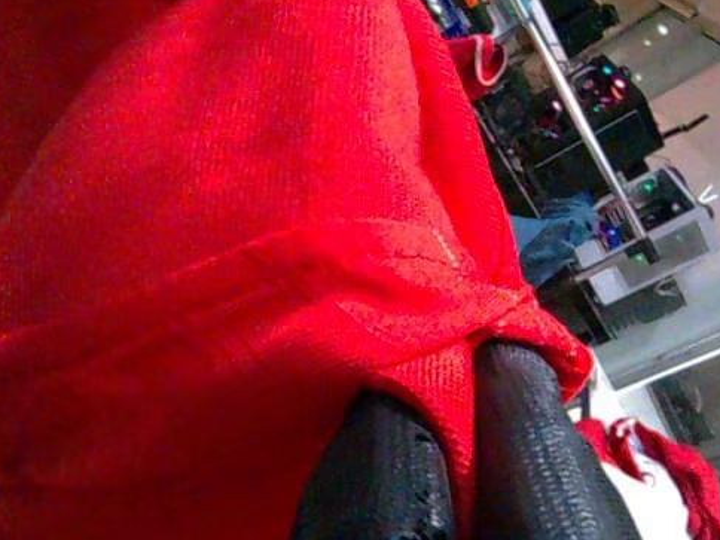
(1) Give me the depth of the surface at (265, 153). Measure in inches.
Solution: Measured from the camera, the surface at (265, 153) is 3.8 inches away.
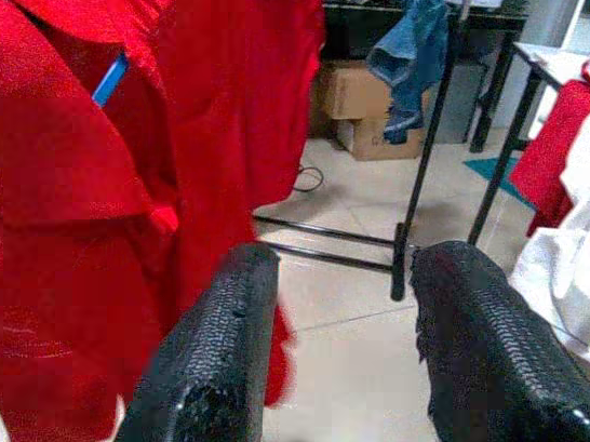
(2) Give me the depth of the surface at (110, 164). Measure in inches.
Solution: Measured from the camera, the surface at (110, 164) is 9.4 inches away.
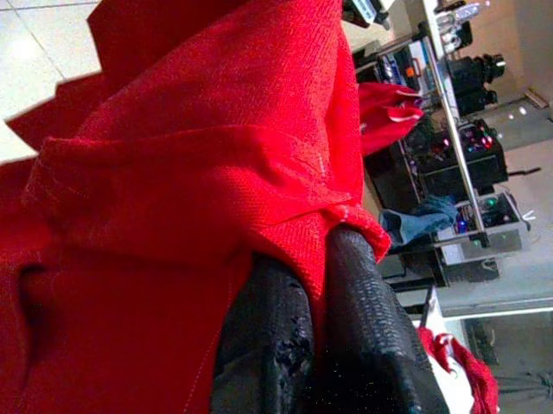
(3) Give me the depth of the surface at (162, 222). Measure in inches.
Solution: Measured from the camera, the surface at (162, 222) is 3.4 inches away.
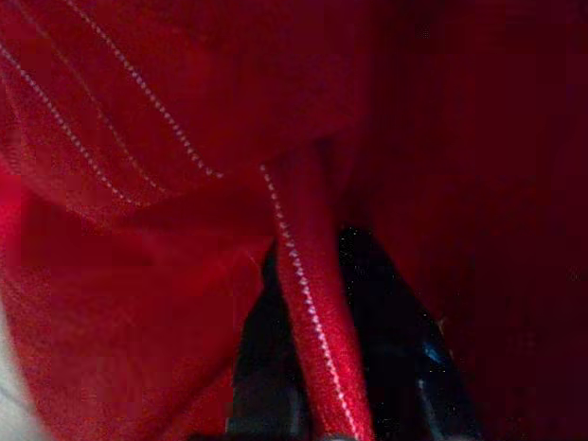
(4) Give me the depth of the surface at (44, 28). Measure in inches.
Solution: Measured from the camera, the surface at (44, 28) is 2.6 inches away.
